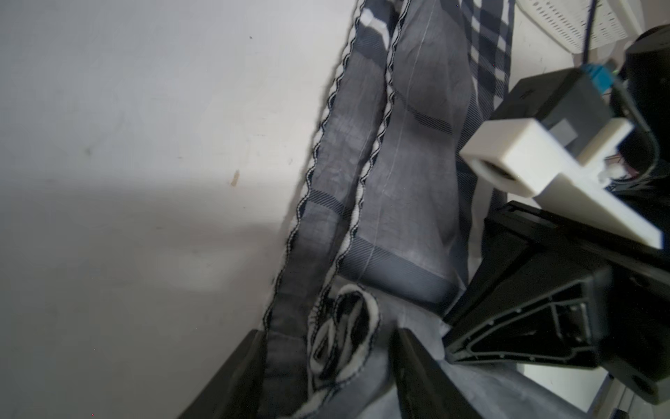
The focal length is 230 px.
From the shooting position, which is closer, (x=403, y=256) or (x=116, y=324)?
(x=116, y=324)

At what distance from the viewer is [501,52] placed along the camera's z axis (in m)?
0.249

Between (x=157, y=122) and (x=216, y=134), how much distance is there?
22 mm

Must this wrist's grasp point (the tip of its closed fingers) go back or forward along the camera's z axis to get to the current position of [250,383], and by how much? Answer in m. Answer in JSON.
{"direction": "back", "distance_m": 0.017}

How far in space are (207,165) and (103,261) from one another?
0.162 ft

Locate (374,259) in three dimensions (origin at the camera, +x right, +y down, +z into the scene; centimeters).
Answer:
(2.3, 2.7, 12.8)

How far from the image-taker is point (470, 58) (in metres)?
0.215

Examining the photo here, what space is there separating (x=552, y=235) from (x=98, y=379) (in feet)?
0.725

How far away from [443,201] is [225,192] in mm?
132

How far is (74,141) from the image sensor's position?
84 millimetres

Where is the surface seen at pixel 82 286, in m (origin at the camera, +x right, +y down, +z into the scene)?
(-0.087, 0.027, 0.081)

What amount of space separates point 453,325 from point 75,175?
194 mm

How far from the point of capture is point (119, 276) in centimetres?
8.7

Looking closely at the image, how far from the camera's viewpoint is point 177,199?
0.323ft

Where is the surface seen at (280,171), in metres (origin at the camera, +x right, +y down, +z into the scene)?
(-0.027, -0.016, 0.123)

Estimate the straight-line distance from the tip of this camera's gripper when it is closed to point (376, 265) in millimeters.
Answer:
46

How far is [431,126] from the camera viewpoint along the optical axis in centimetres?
15.9

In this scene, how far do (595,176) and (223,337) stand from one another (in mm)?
162

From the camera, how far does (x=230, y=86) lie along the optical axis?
0.376 ft

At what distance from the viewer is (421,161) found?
0.152 m

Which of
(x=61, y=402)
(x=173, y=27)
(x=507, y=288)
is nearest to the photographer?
(x=61, y=402)

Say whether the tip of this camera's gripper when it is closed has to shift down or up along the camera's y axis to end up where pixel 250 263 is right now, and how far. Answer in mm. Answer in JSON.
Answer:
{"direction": "up", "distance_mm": 25}

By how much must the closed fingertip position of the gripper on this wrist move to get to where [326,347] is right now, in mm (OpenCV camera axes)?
(-2, 6, 4)

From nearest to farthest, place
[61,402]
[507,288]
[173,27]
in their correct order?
[61,402] → [173,27] → [507,288]

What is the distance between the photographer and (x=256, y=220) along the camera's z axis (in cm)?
11.4

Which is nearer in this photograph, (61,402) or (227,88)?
(61,402)
